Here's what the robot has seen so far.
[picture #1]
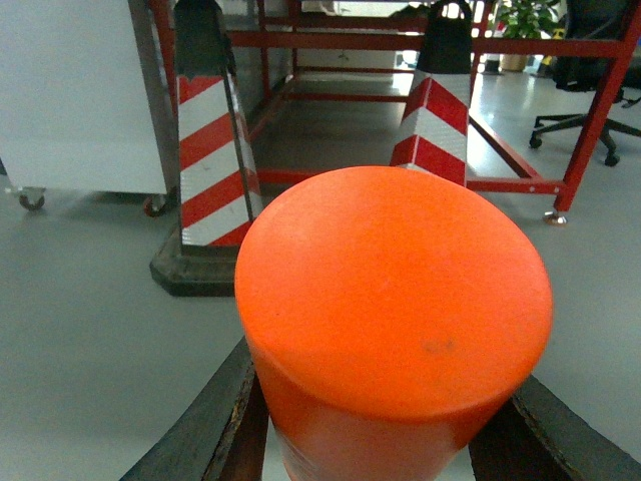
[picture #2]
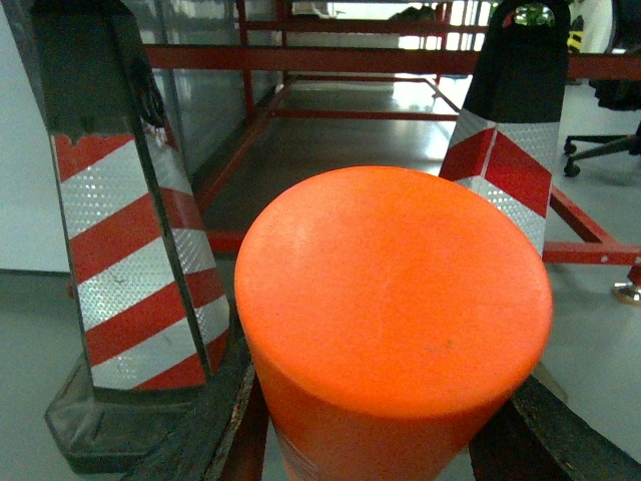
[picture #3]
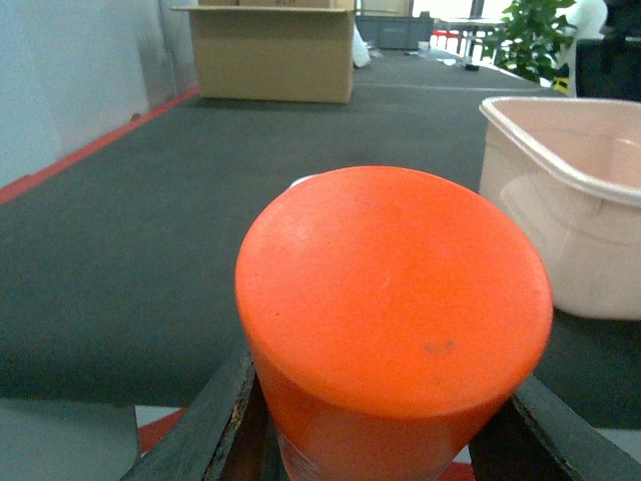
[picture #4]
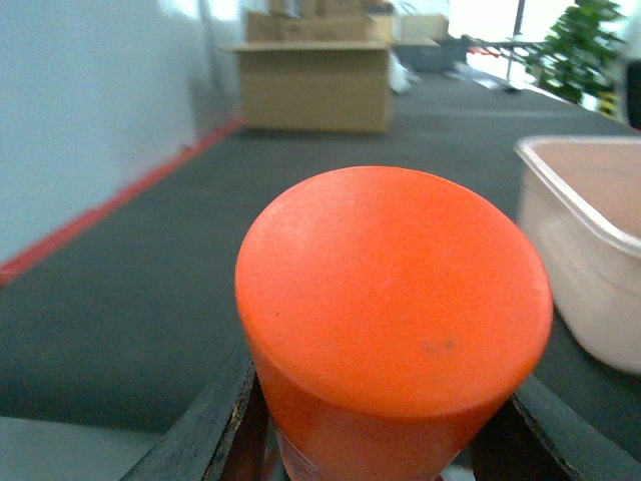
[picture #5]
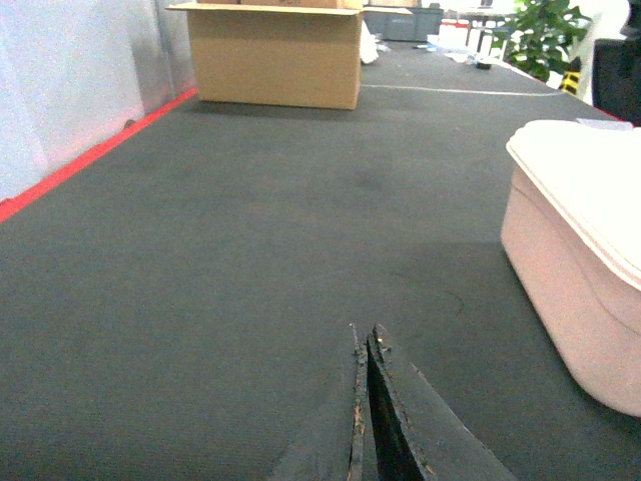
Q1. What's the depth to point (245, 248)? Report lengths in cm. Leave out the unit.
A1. 53.7

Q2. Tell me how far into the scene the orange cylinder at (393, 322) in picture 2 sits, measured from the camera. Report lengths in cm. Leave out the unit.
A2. 5.9

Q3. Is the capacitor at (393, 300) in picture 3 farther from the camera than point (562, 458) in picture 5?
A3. nope

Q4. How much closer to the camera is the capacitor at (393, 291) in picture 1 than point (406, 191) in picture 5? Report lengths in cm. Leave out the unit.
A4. 64.0

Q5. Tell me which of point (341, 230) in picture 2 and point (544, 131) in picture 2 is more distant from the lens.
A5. point (544, 131) in picture 2

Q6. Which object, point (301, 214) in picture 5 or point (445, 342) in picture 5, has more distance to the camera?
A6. point (301, 214) in picture 5

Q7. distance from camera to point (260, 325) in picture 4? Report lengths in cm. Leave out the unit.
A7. 5.9

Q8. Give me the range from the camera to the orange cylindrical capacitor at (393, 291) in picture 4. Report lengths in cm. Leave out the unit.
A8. 6.0

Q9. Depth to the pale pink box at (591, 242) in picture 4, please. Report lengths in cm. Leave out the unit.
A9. 35.9

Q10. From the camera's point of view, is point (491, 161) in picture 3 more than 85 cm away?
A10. nope

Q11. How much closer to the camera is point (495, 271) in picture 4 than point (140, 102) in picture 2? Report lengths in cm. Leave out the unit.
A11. 43.4

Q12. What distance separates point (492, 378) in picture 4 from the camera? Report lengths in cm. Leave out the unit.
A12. 5.7

